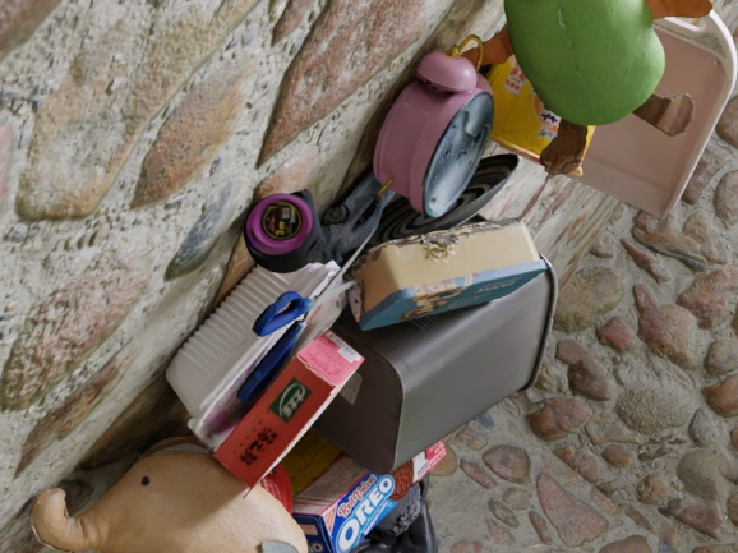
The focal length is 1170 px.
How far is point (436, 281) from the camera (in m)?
1.02
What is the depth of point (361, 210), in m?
1.03
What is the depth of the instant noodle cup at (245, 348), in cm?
97.3
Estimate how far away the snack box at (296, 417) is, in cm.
95.1
